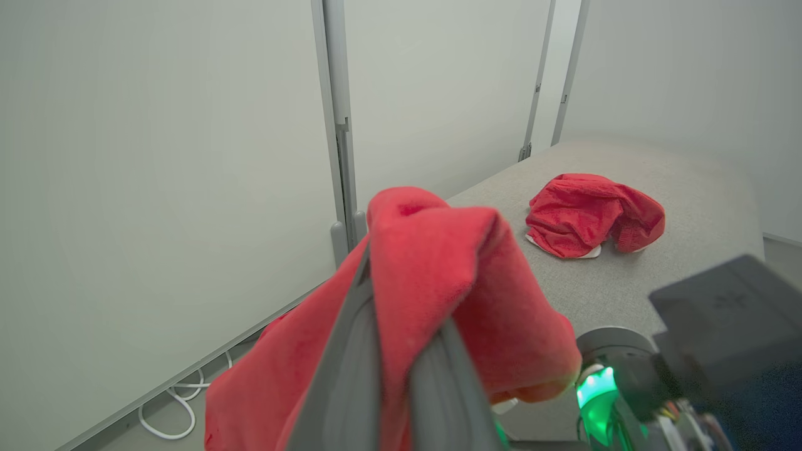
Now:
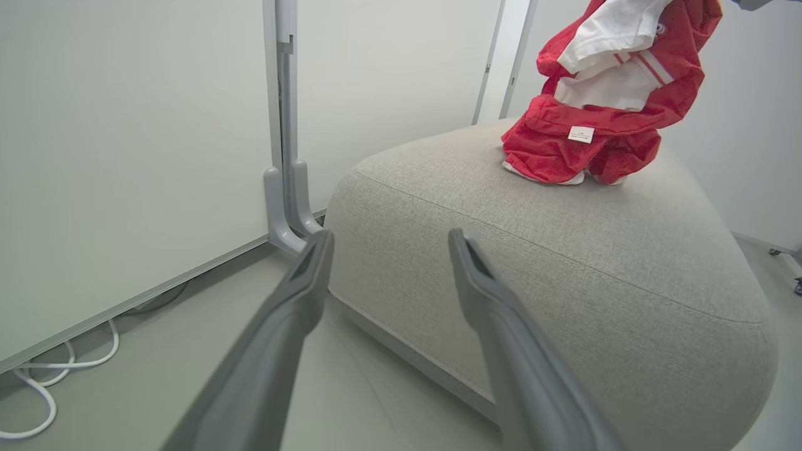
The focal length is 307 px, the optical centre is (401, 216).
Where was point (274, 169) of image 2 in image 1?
[339, 223]
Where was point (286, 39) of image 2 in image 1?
[342, 121]
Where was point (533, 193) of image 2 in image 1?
[548, 269]
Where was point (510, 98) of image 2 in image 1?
[563, 115]
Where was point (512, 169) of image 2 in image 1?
[534, 242]
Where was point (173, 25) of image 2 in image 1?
[259, 137]
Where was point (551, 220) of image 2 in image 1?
[559, 299]
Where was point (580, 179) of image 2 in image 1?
[597, 252]
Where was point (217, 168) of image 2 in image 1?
[296, 231]
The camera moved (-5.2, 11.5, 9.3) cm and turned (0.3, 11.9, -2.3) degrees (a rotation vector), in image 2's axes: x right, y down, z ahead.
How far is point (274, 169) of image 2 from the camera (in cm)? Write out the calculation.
Match in image 1: (339, 223)
Lens distortion: small
With the camera's turn undone = (339, 223) rotated by (-0.3, -11.9, 2.3) degrees = (268, 221)
Parallax in y = 221 - 169 = 52 px
Pixels from centre = 221 - 216 = 5 px
Depth = (focal length * move down - pixels from centre * move ahead) / parallax = (307 * 11.5 - 5 * 9.3) / 52 = (3530.5 - 46.5) / 52 = 3484 / 52 = 67.0 cm
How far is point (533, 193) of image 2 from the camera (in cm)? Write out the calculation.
Match in image 1: (548, 269)
Lens distortion: small
With the camera's turn undone = (548, 269) rotated by (-0.3, -11.9, 2.3) degrees = (474, 271)
Parallax in y = 271 - 193 = 78 px
Pixels from centre = 271 - 216 = 55 px
Depth = (focal length * move down - pixels from centre * move ahead) / parallax = (307 * 11.5 - 55 * 9.3) / 78 = (3530.5 - 511.5) / 78 = 3019 / 78 = 38.7 cm
